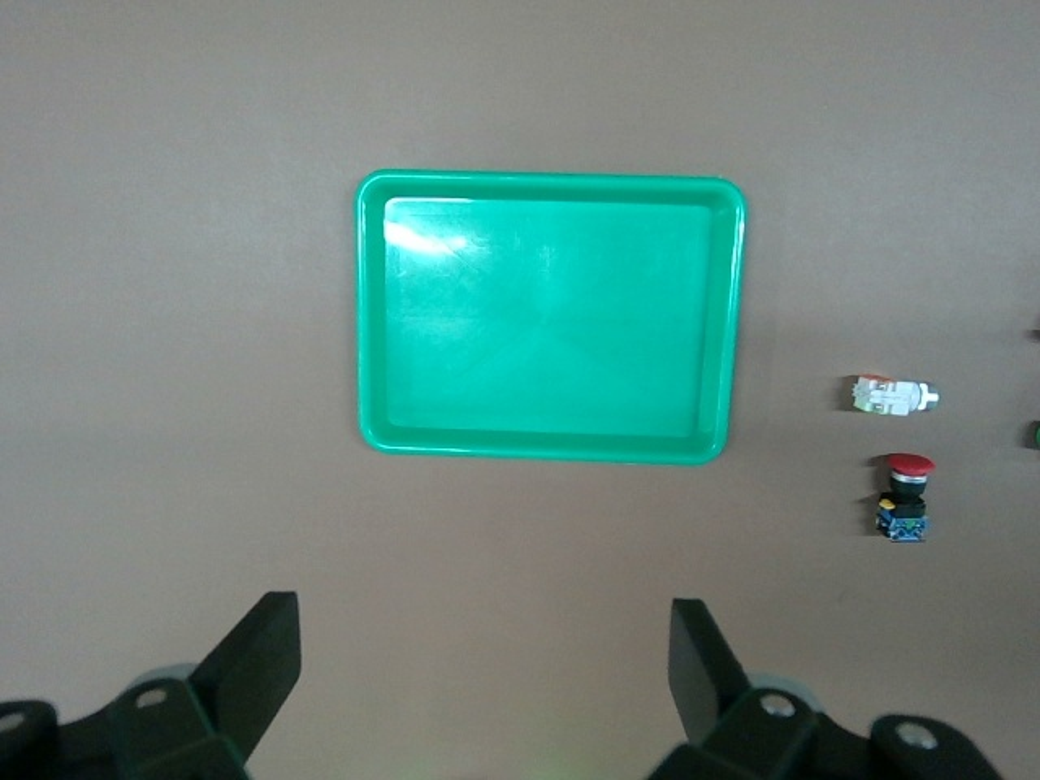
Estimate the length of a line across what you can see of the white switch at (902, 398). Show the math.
Physical size ~ 7.5 cm
Edges: (851, 392), (936, 403)
Size in pixels = sqrt((936 - 851)**2 + (403 - 392)**2) = 86 px
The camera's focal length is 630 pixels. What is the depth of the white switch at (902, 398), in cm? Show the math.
Depth = focal length * physical size / size in pixels = 630 * 7.5 / 86 = 54.9 cm
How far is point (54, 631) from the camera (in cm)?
65.8
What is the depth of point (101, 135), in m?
0.56
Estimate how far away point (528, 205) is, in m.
0.56
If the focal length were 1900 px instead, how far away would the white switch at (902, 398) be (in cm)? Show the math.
Depth = focal length * physical size / size in pixels = 1900 * 7.5 / 86 = 165.7 cm
